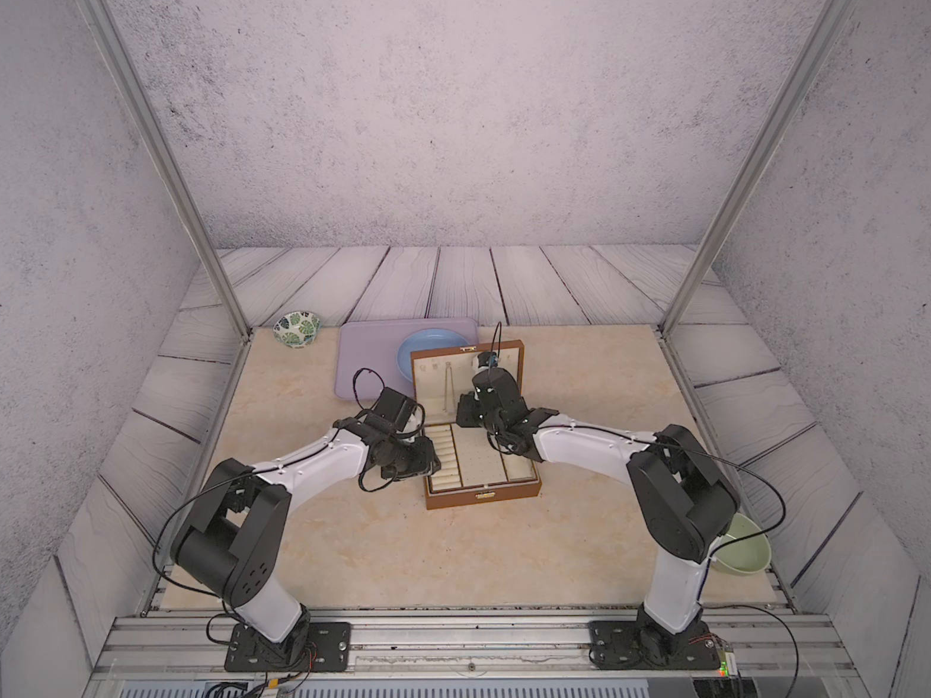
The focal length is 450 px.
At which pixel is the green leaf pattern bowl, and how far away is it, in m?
(299, 328), 1.219 m
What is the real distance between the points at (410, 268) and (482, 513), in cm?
60.5
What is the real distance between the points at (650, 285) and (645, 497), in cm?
81.5
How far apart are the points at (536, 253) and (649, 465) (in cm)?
69.9
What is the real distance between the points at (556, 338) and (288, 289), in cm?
73.3
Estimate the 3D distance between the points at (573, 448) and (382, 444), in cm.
27.6
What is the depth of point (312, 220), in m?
1.028
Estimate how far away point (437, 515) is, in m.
0.899
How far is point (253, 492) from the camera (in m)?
0.496
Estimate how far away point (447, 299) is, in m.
1.199
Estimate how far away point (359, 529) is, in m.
0.879
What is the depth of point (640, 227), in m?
1.040
